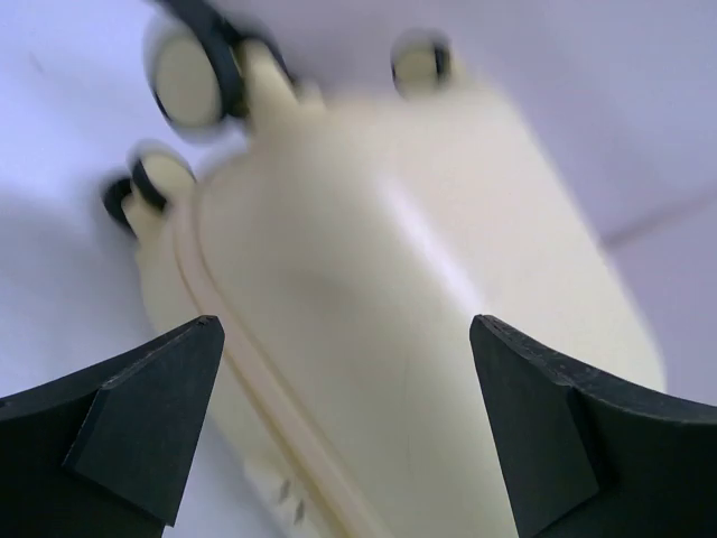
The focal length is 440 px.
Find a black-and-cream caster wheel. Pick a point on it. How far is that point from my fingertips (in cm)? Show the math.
Where the fingertips would meet: pixel (337, 319), depth ≈ 14.9 cm
Black-and-cream caster wheel: pixel (421, 55), depth ≈ 40.3 cm
Forward = object depth - fingertip depth = 40.3 - 14.9 = 25.4 cm
Right of the fingertips ≈ 6.9 cm
Down from the fingertips ≈ -21.8 cm
Total distance = √(forward² + right² + down²) = √(25.4² + 6.9² + (-21.8)²) = 34.2 cm
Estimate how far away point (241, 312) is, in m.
0.224
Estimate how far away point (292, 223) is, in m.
0.210
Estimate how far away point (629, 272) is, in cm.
80.9
